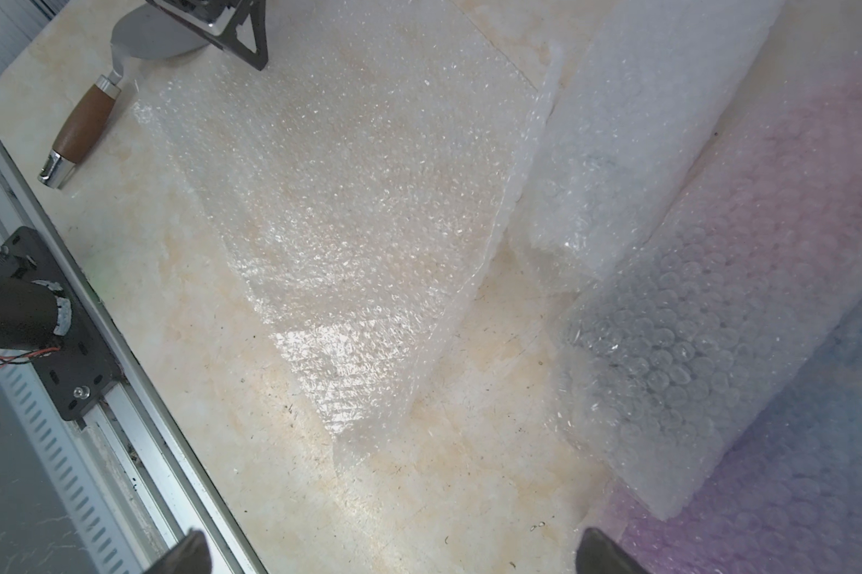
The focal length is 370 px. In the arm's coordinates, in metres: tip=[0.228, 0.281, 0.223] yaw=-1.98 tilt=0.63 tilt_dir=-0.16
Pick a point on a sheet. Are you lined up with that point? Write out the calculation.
Sheet: at (358, 178)
Going straight down, the gripper lands at: (444, 426)
Gap right in the picture ≈ -0.073 m
Gap up in the picture ≈ 0.204 m
Picture right, in the arm's axes = (cos(yaw), sin(yaw)) = (cos(-1.98), sin(-1.98)) = (-0.398, -0.917)
Picture up, in the arm's axes = (-sin(yaw), cos(yaw)) = (0.917, -0.398)
Move = gap right * picture right + gap up * picture up = -0.073 * (-0.398, -0.917) + 0.204 * (0.917, -0.398) = (0.216, -0.014) m
Target = tip + move = (0.228, 0.281) + (0.216, -0.014) = (0.444, 0.267) m
Distance to move = sqrt(0.216^2 + (-0.014)^2) = 0.216 m
Lined up (within 0.02 m)? 0.216 >= 0.02, so no
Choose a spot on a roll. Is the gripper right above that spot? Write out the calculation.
Roll: at (615, 120)
Going straight down, the gripper lands at: (444, 426)
Gap right in the picture ≈ 0.113 m
Gap up in the picture ≈ 0.184 m
Picture right, in the arm's axes = (cos(yaw), sin(yaw)) = (cos(-1.98), sin(-1.98)) = (-0.398, -0.917)
Picture up, in the arm's axes = (-sin(yaw), cos(yaw)) = (0.917, -0.398)
Move = gap right * picture right + gap up * picture up = 0.113 * (-0.398, -0.917) + 0.184 * (0.917, -0.398) = (0.124, -0.177) m
Target = tip + move = (0.228, 0.281) + (0.124, -0.177) = (0.352, 0.104) m
Distance to move = sqrt(0.124^2 + (-0.177)^2) = 0.216 m
Lined up (within 0.02 m)? 0.216 >= 0.02, so no
